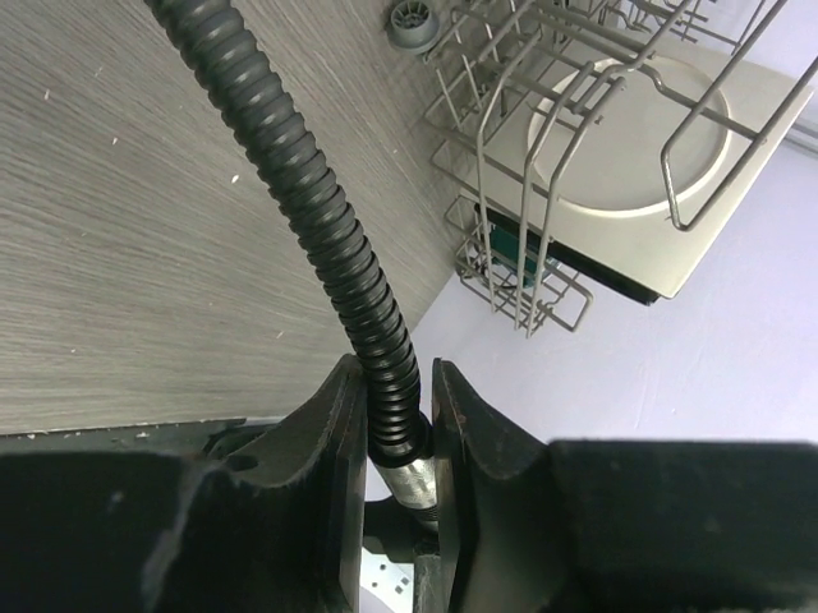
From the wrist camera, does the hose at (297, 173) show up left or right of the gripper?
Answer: left
